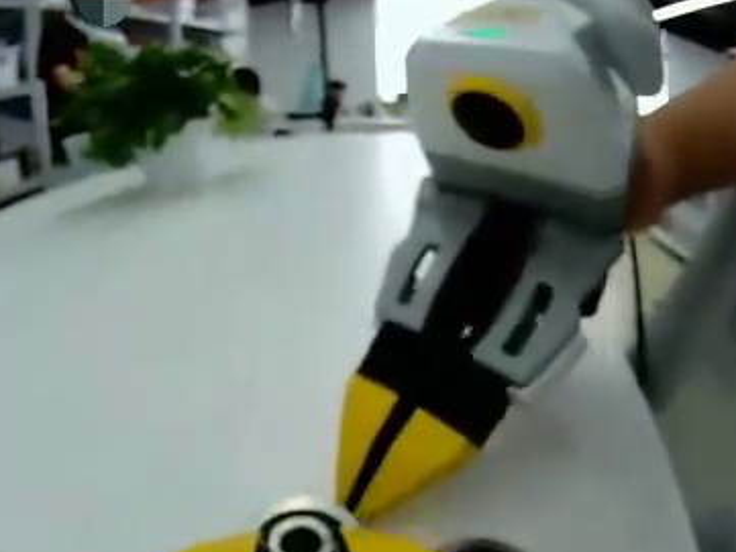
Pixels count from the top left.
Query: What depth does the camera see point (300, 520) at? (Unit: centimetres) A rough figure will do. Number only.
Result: 12
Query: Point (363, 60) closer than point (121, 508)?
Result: no
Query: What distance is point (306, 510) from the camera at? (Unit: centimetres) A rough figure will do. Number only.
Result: 13
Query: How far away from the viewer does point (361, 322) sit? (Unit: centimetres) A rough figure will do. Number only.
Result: 28
